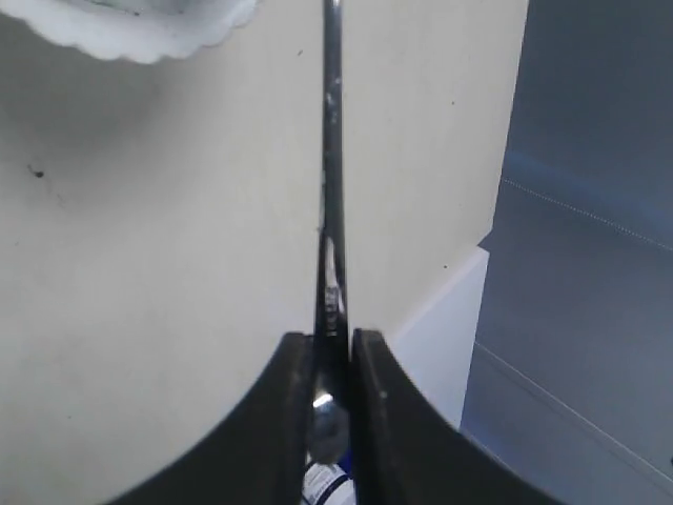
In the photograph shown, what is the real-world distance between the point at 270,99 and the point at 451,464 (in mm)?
294

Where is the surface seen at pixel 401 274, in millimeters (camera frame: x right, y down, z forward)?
(76, 49, 594)

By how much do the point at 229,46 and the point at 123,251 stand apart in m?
0.13

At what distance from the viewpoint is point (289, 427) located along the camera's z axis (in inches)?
3.07

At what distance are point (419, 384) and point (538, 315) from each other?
1.230 ft

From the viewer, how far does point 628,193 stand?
0.85 m

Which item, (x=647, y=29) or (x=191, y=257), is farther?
(x=647, y=29)

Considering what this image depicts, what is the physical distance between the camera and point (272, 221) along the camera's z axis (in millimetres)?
387

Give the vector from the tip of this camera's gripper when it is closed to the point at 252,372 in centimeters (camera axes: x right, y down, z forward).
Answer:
(-7.2, 9.2, 33.8)

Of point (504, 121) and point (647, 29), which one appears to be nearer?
point (504, 121)

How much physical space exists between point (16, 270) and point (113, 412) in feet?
0.46

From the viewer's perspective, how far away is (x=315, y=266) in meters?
0.46

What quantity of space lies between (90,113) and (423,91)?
0.29m

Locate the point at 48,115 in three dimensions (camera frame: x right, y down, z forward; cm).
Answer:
(-13.0, -5.3, 23.8)

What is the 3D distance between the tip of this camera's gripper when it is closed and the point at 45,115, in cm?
19.4

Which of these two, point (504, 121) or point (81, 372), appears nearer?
point (81, 372)

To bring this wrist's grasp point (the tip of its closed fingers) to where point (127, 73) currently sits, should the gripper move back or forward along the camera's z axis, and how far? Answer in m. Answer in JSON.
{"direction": "forward", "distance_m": 0.136}

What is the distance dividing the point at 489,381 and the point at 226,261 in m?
1.03

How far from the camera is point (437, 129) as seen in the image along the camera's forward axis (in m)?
0.51

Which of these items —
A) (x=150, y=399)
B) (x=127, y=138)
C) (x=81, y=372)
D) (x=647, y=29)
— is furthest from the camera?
(x=647, y=29)

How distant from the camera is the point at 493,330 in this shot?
1159 mm

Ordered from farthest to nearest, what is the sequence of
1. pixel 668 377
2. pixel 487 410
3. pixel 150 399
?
pixel 487 410 > pixel 668 377 > pixel 150 399

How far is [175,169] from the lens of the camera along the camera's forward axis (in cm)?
30.1

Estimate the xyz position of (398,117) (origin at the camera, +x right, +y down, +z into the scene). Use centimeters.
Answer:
(5.4, -9.9, 44.9)

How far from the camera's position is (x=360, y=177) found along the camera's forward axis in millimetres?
448

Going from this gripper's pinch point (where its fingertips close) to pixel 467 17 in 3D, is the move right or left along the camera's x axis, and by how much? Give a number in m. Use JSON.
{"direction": "right", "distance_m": 0.117}

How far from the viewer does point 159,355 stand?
1.179ft
